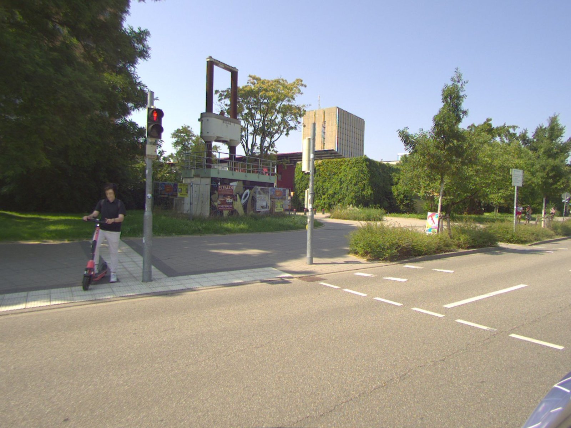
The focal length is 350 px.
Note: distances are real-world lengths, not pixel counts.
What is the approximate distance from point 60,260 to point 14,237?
3.81 meters

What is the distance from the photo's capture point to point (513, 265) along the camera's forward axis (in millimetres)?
9655

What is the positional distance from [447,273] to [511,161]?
24.6 meters

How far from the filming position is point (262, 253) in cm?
1021

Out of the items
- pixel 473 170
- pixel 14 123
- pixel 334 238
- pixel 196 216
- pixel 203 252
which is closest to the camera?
pixel 203 252

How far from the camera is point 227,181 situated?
18.4 m

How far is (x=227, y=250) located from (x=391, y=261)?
15.2ft

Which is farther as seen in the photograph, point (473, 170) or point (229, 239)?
point (473, 170)

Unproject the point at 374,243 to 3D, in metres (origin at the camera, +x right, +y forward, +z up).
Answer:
(2.60, 10.43, -0.82)

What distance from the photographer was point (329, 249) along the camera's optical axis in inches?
448

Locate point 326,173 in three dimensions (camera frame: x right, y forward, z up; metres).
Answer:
(4.57, 39.49, 4.36)

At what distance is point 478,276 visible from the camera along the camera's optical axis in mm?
7955

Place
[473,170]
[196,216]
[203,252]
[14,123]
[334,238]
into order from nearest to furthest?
[203,252] < [14,123] < [334,238] < [196,216] < [473,170]

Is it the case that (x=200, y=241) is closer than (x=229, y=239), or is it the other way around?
(x=200, y=241)

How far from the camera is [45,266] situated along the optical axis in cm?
748

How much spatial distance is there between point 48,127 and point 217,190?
8037 millimetres

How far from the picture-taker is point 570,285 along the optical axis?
7166mm

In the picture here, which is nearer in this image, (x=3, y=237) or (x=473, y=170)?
(x=3, y=237)

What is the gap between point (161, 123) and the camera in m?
6.49

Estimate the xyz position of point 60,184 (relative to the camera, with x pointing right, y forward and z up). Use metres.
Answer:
(-11.57, 18.03, 1.46)

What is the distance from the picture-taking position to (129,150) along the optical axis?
50.6 feet

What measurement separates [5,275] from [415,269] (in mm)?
8725

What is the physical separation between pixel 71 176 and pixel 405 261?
17856 millimetres
